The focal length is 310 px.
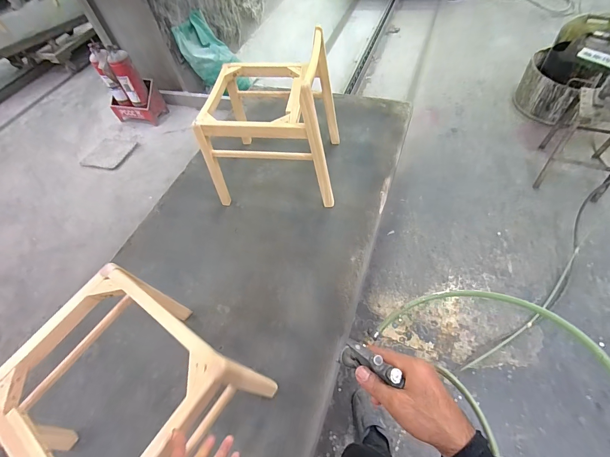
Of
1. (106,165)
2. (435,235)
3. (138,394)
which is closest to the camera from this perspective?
(138,394)

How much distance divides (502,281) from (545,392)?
1.564ft

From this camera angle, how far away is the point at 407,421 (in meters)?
0.347

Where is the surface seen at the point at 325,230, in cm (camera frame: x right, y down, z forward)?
(8.5, 0.6, 130.7)

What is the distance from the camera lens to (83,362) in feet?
3.457

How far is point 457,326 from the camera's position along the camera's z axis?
1386 millimetres

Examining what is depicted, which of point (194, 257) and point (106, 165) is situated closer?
point (194, 257)

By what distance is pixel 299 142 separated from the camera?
1671 mm

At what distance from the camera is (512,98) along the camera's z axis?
85.70 inches

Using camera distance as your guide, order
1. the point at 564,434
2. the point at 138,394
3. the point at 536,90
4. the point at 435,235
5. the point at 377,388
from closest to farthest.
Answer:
1. the point at 377,388
2. the point at 138,394
3. the point at 564,434
4. the point at 435,235
5. the point at 536,90

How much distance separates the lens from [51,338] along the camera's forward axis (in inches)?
28.17

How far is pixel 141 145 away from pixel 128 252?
5.211 ft

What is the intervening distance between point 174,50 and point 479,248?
8.456ft

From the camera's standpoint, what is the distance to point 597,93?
4.738 ft

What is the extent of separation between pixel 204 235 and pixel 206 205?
0.161 m

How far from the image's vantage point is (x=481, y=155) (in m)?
1.967

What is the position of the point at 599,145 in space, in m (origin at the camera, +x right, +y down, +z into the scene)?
(1.687, -0.477, 1.783)

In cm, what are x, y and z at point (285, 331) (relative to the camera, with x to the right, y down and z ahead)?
(-6.8, 35.0, 106.3)

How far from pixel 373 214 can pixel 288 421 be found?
796 mm

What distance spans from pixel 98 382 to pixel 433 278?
4.693 feet

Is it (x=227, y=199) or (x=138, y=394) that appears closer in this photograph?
(x=138, y=394)

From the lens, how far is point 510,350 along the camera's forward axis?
1.287 meters

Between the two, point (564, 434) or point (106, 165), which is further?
point (106, 165)
